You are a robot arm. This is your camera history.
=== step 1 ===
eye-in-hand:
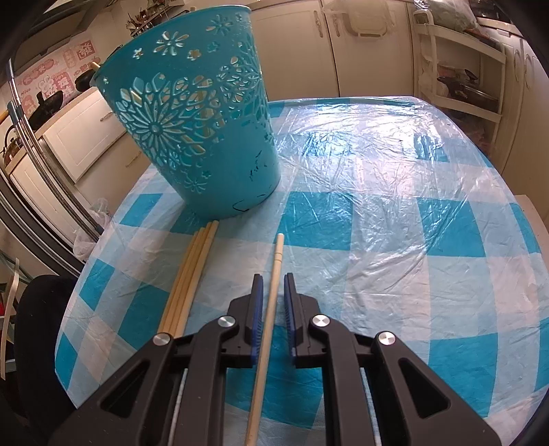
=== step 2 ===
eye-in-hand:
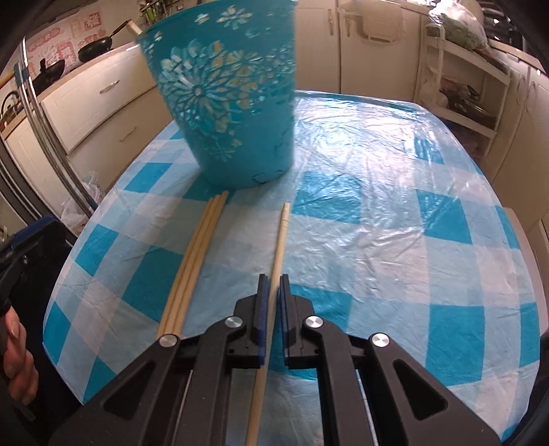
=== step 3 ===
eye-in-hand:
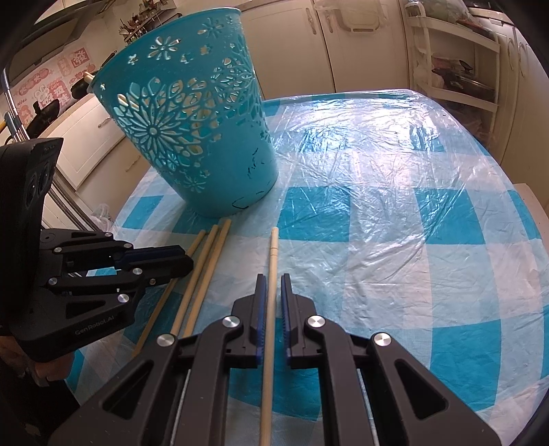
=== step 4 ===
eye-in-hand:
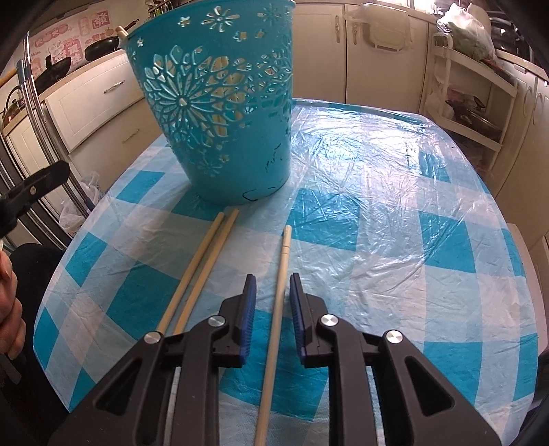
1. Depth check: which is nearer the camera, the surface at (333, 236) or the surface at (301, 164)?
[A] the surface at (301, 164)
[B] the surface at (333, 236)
[B] the surface at (333, 236)
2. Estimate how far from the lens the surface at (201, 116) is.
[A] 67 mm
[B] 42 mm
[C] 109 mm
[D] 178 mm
[C] 109 mm
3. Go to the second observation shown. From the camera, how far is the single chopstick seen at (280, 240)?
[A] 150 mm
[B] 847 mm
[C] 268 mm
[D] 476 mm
[A] 150 mm
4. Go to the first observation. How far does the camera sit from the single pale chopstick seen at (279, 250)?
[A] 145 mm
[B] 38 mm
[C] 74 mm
[A] 145 mm
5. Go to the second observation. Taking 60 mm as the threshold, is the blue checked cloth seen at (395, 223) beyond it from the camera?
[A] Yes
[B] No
[A] Yes
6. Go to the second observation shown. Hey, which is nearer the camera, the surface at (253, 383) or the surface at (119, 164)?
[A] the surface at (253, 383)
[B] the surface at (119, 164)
[A] the surface at (253, 383)
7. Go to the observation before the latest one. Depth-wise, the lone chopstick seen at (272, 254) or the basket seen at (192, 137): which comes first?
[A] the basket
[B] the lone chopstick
[A] the basket
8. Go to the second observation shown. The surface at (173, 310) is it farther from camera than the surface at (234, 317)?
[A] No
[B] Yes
[B] Yes
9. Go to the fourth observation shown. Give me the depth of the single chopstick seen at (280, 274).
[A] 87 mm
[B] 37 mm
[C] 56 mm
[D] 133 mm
[D] 133 mm
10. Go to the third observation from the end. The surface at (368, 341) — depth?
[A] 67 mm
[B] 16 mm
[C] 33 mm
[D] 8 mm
[A] 67 mm
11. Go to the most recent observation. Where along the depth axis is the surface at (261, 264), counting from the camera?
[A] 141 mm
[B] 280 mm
[A] 141 mm
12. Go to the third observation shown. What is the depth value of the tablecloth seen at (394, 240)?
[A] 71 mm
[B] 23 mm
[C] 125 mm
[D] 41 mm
[C] 125 mm
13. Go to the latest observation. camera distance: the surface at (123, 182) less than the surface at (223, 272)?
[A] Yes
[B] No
[B] No
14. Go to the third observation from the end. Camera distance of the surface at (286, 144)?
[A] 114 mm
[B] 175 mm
[B] 175 mm
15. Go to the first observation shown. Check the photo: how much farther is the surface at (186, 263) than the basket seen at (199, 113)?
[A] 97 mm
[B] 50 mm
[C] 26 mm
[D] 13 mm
[B] 50 mm
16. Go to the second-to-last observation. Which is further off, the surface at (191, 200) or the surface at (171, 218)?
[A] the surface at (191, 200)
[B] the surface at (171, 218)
[B] the surface at (171, 218)
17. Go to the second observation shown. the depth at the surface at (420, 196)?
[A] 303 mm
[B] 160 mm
[B] 160 mm
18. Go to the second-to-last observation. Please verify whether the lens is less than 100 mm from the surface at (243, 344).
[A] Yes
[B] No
[A] Yes
